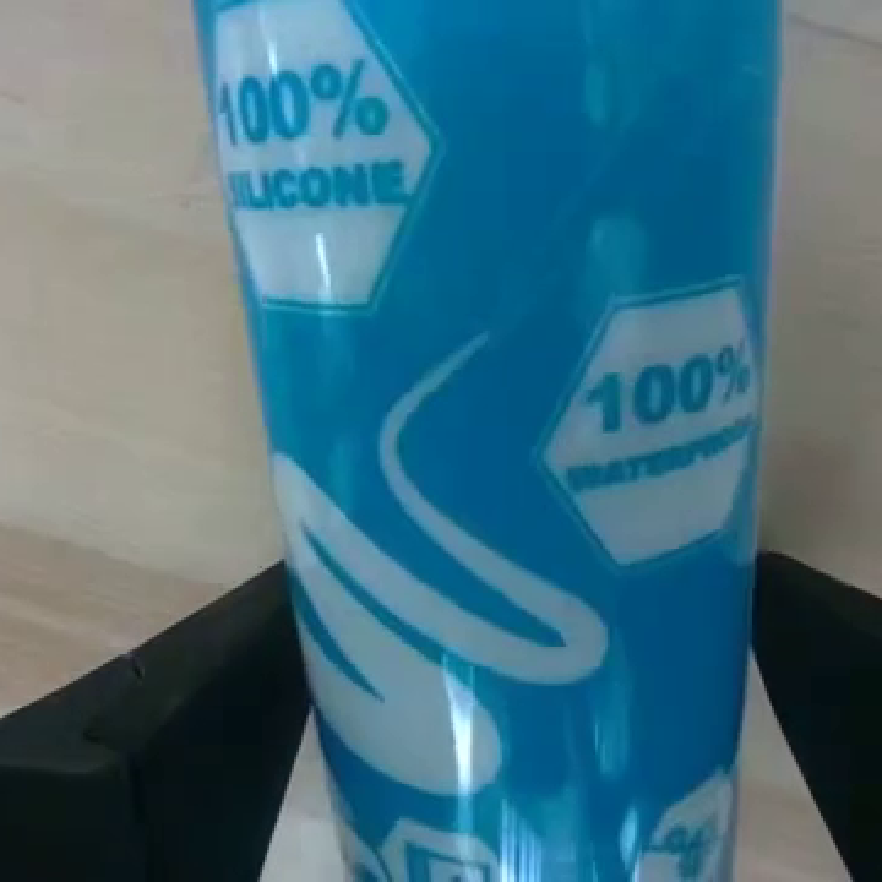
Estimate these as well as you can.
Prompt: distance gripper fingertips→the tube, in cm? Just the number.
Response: 4.6

